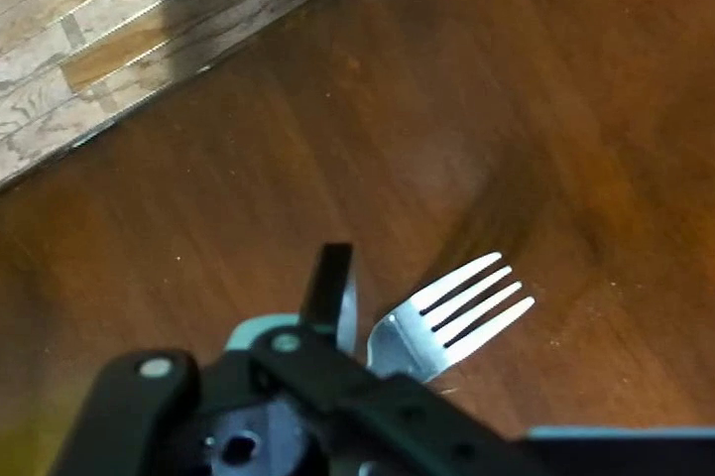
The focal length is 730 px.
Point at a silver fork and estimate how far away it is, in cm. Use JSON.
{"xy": [417, 345], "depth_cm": 25.2}
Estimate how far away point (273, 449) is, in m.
0.12
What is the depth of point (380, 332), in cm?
25.5
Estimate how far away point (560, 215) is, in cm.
24.6
